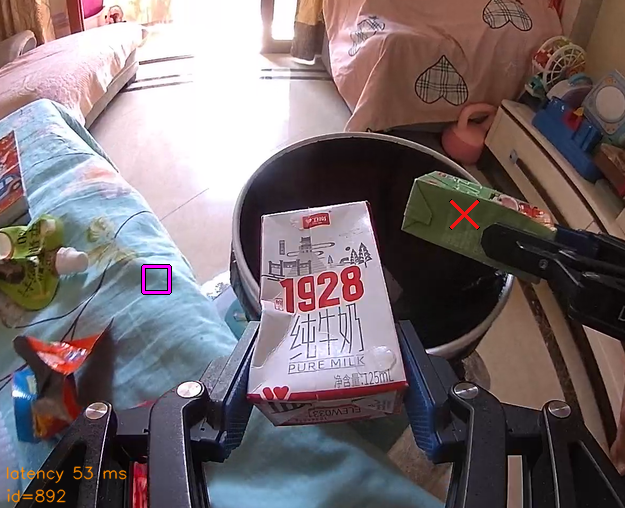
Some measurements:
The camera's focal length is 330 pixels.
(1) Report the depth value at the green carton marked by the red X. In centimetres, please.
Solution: ~15.8 cm.
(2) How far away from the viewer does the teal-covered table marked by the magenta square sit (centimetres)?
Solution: ~19.6 cm.
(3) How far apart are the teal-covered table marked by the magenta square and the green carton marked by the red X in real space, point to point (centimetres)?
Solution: ~18.8 cm.
